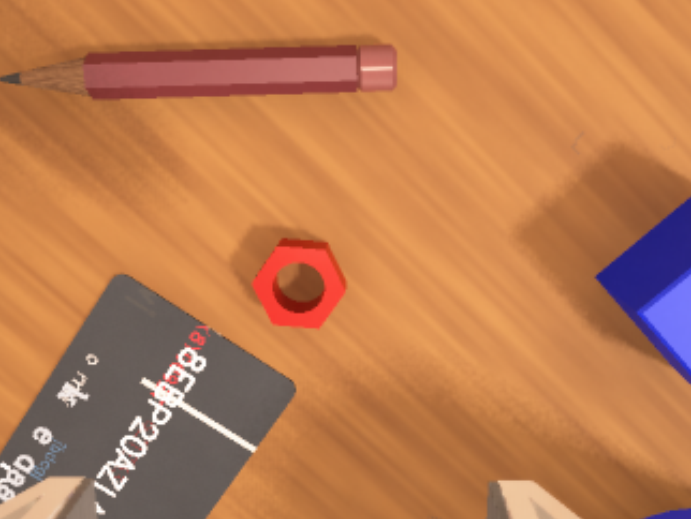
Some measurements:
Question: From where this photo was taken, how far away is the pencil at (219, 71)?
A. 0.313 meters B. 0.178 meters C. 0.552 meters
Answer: B.

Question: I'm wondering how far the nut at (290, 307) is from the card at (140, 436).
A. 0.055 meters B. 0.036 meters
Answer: A.

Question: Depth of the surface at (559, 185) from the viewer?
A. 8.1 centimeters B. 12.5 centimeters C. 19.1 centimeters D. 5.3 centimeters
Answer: C.

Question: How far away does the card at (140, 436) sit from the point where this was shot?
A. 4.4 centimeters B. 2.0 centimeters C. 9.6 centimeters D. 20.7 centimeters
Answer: D.

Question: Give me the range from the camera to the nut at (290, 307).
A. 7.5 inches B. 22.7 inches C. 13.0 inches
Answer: A.

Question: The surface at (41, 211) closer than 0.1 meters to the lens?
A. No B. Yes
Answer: A.

